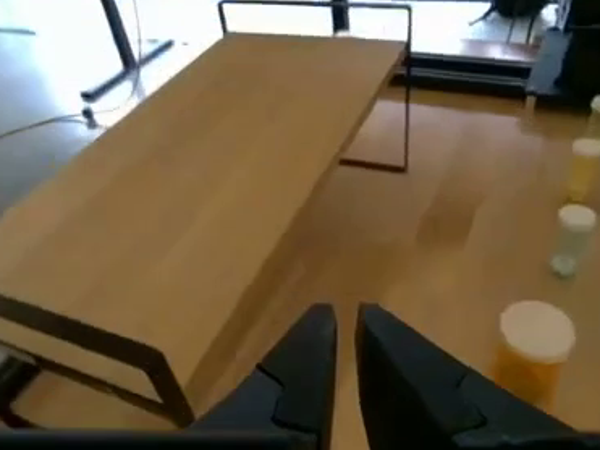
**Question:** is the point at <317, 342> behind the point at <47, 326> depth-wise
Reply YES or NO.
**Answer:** NO

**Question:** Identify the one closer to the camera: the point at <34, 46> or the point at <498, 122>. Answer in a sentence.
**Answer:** The point at <498, 122> is closest.

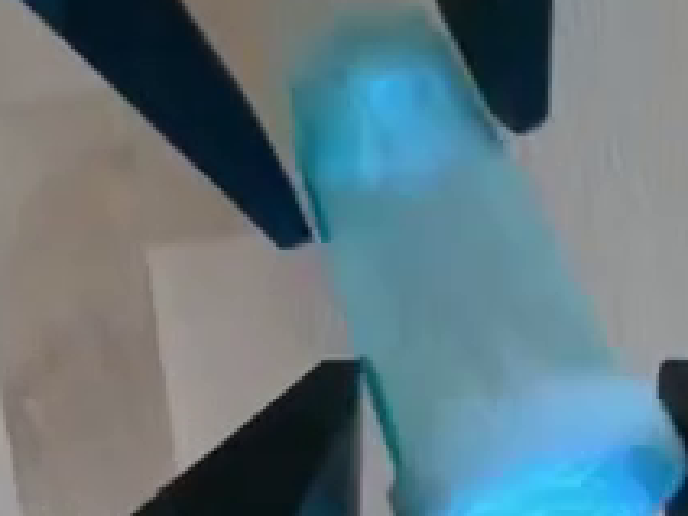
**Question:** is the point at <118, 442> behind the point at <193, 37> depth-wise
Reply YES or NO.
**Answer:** YES

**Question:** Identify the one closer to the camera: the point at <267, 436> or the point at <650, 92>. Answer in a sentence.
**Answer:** The point at <267, 436> is closest.

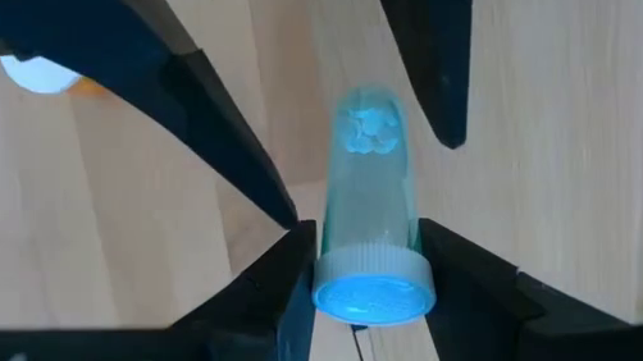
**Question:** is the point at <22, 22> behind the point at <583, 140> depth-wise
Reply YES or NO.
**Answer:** NO

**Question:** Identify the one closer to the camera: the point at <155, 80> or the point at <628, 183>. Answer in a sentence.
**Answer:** The point at <155, 80> is closest.

